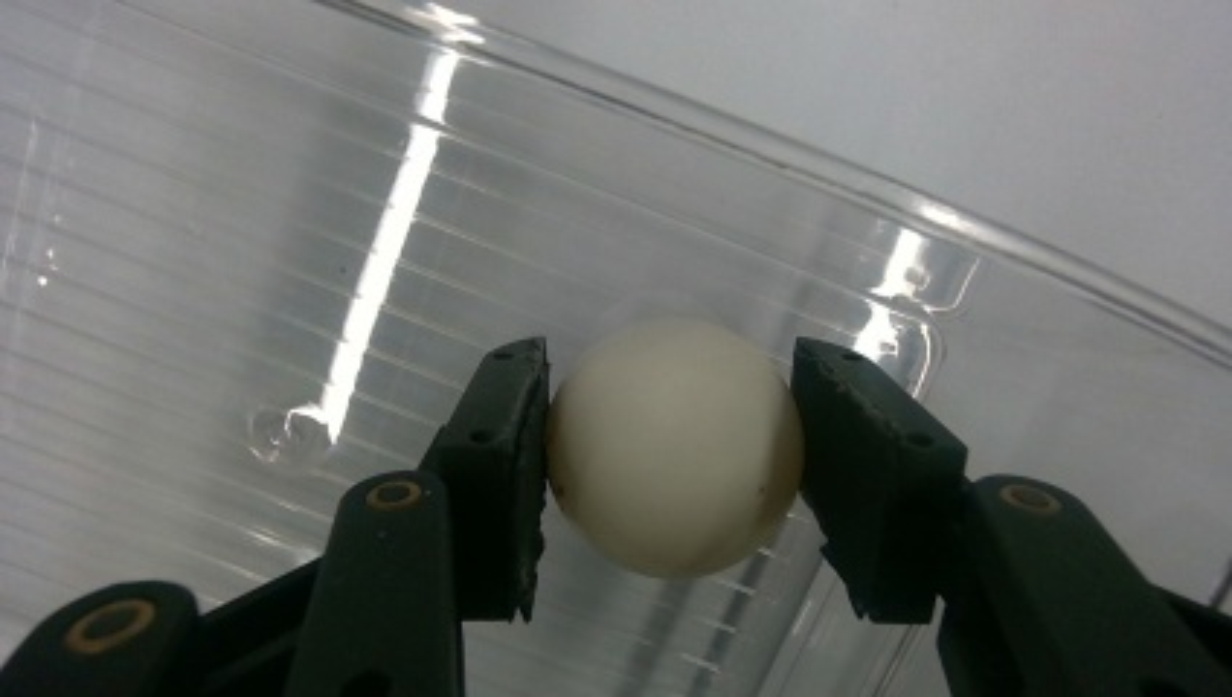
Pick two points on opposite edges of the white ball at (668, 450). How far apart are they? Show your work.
True size: about 3.6 cm
Edges: (547, 450), (803, 450)
Size in the image = 803 - 547 = 256 px
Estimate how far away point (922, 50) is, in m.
0.131
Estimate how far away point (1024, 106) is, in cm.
13.2
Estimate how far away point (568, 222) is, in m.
0.140
